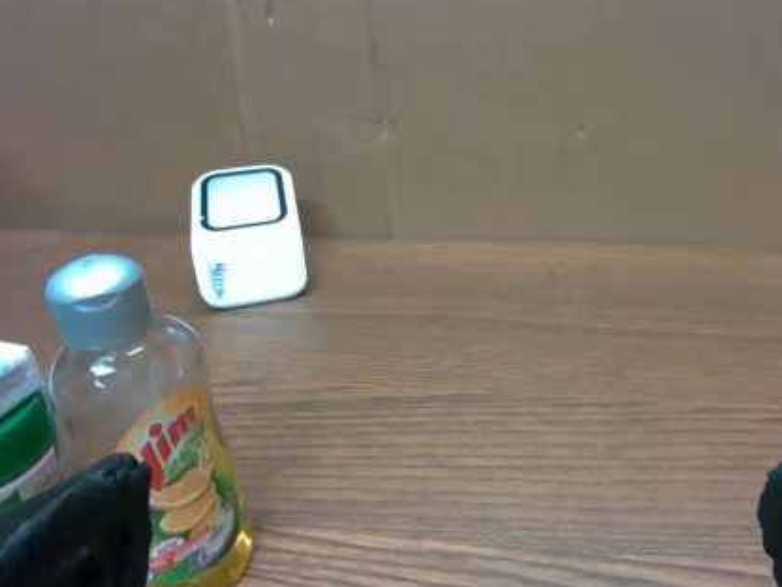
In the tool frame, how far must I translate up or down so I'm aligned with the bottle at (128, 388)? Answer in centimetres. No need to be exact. 6 cm down
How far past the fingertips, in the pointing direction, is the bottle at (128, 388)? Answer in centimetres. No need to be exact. 11 cm
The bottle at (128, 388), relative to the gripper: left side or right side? Left
